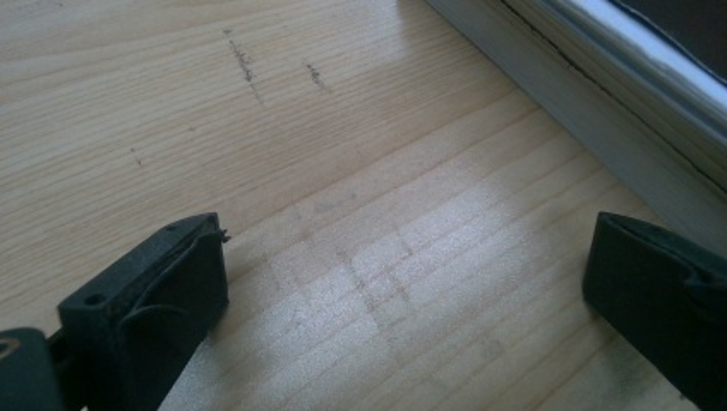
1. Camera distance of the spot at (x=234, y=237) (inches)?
4.2 in.
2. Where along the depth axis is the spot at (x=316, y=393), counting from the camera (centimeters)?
8.8 cm.
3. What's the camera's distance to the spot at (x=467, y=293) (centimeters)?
9.8 cm.
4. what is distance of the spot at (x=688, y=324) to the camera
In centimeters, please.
6.3 cm.
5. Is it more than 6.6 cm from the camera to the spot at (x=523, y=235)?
Yes.
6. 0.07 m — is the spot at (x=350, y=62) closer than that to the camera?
No.
